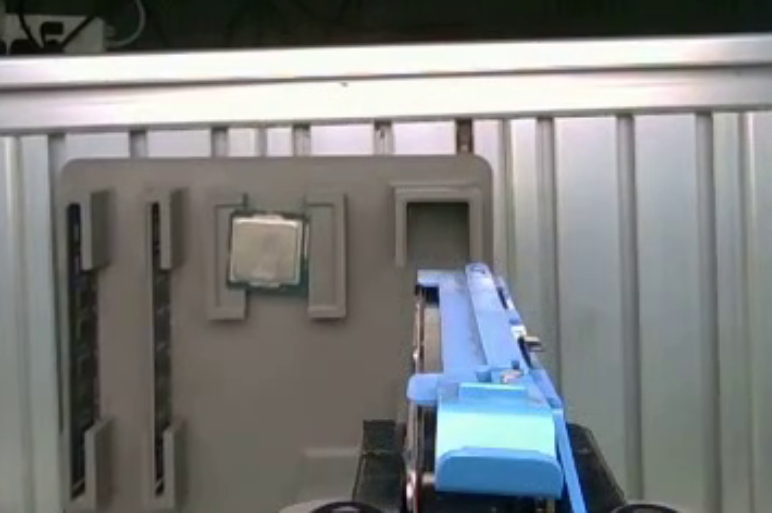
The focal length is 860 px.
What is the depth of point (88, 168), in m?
0.408
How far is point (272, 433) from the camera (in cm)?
41.2
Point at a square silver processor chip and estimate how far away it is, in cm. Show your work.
Position in the image: (266, 246)
Edge pixels: (231, 251), (303, 251)
Apparent span = 303 - 231 = 72 px
Physical span: about 3.3 cm
Distance from the camera = focal length * physical span / apparent span = 860 * 3.3 / 72 = 39.4 cm
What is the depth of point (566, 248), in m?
0.424
